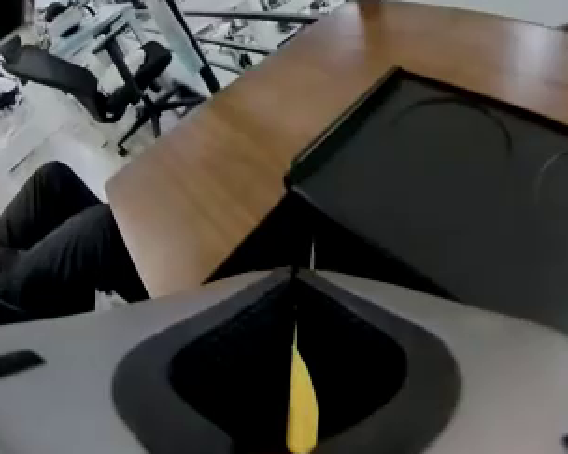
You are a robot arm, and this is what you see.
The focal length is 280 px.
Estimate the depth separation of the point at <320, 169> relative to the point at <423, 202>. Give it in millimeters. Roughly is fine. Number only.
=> 32
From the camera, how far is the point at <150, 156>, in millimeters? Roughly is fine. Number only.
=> 369
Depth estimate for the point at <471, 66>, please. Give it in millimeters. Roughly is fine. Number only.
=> 281
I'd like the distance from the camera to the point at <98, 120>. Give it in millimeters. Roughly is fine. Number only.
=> 1430
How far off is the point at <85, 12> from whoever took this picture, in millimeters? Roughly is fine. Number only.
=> 1679
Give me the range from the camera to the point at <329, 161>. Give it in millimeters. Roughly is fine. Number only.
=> 187
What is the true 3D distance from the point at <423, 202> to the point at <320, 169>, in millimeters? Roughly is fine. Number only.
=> 70
